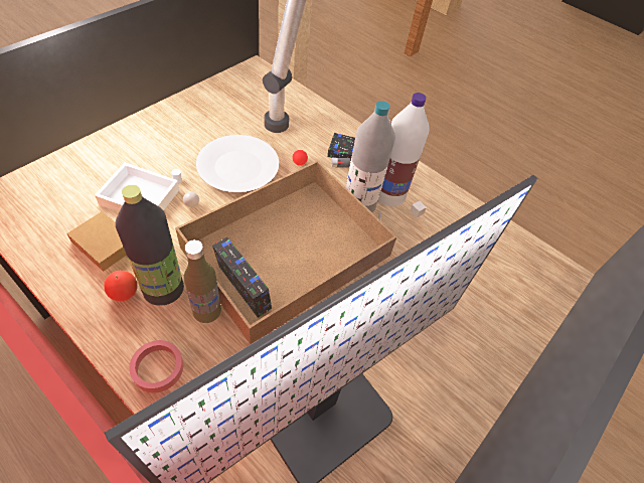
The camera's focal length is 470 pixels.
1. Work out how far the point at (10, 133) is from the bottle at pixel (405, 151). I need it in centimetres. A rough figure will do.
94
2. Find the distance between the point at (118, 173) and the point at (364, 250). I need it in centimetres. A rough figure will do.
64
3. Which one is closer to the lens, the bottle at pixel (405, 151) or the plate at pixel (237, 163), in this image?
bottle
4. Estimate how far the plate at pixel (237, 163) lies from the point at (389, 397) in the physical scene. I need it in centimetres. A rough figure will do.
72
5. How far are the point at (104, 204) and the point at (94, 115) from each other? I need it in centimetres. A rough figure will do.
29
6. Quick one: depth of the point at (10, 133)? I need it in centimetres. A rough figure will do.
113
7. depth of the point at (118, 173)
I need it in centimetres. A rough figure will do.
118
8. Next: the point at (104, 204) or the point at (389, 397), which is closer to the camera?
point at (389, 397)
